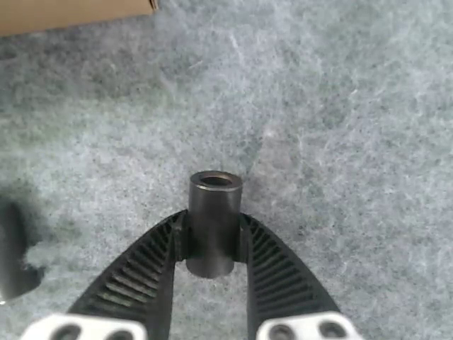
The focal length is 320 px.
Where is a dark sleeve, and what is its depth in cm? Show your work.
Location: (215, 202)
Opposite edges: (212, 278), (214, 171)
Size in the image = sqrt((214 - 212)^2 + (278 - 171)^2) = 107 px
Actual size: about 3.9 cm
Distance from the camera = focal length * actual size / size in the image = 320 * 3.9 / 107 = 11.7 cm
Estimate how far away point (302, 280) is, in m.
0.090
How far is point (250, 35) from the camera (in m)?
0.121
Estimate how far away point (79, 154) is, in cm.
12.7
